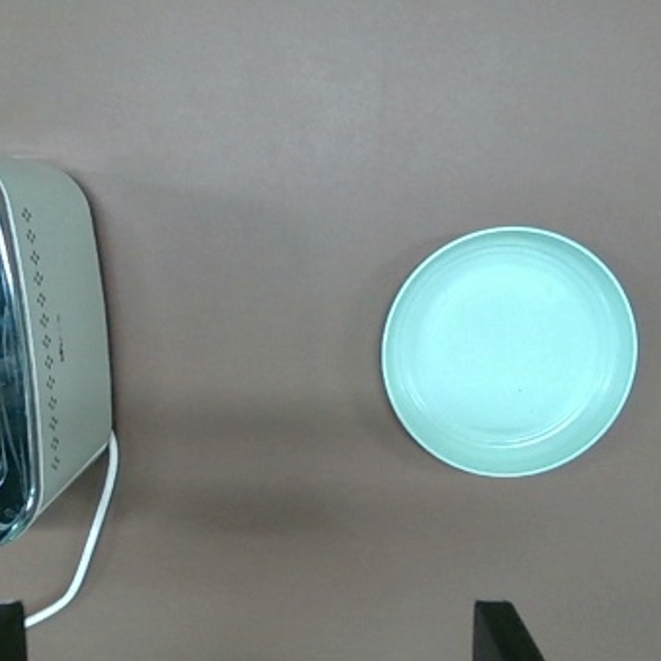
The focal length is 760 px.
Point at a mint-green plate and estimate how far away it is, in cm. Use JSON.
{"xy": [509, 352], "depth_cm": 61.0}
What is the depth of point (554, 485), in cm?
62.8
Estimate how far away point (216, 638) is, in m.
0.656
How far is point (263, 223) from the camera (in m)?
0.608
